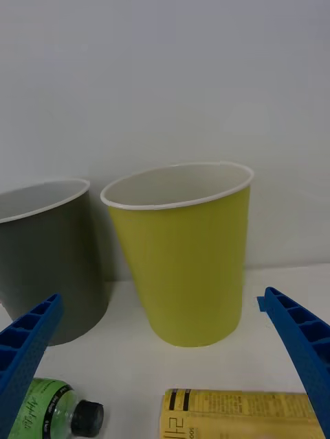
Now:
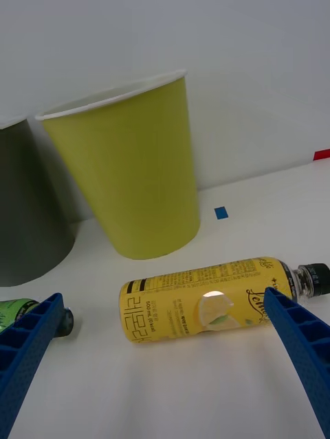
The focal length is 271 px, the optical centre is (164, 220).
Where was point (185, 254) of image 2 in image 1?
[224, 349]
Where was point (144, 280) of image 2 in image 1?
[187, 394]
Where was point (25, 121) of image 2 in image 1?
[87, 191]
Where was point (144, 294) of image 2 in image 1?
[187, 416]
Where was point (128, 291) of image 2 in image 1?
[171, 407]
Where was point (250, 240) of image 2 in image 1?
hidden
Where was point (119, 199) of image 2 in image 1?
[168, 288]
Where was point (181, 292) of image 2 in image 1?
[230, 425]
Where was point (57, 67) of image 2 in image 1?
[124, 141]
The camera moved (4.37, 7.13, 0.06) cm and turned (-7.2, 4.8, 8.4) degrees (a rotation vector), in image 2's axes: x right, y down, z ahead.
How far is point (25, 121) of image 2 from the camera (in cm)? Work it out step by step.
Match in image 1: (87, 191)
Lens distortion: small
Without the rotation = (87, 191) rotated by (7.2, -4.8, -8.4) degrees = (54, 169)
Parallax in y = 169 - 121 = 48 px
Pixels from centre = 169 - 220 = -51 px
Depth = (focal length * move down - pixels from centre * move ahead) / parallax = (271 * 7.13 - (-51) * 0.06) / 48 = (1932.23 - (-3.06)) / 48 = 1935.29 / 48 = 40.3 cm
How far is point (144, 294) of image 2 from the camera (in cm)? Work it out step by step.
Match in image 1: (187, 416)
Lens distortion: too large to triangulate
Depth by eye: about 26.5 cm
